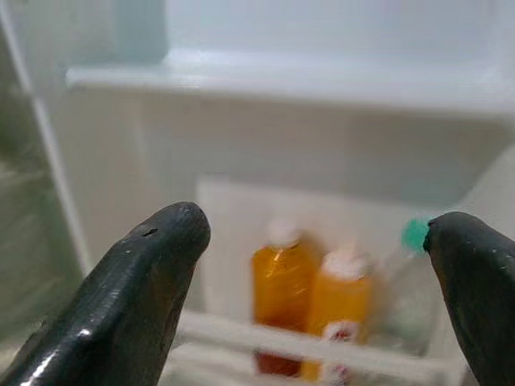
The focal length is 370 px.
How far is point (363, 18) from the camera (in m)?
0.244
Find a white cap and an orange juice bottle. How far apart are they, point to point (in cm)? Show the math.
White cap: pixel (283, 232), depth ~ 33.0 cm
Orange juice bottle: pixel (285, 266), depth ~ 32.7 cm
Difference across the image ~ 3.0 cm
Depth difference = 33.0 - 32.7 = 0.3 cm
Straight-line distance = sqrt(difference across the image**2 + depth difference**2) = sqrt(3.0**2 + 0.3**2) = 3.0 cm
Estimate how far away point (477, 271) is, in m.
0.078
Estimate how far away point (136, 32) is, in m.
0.280
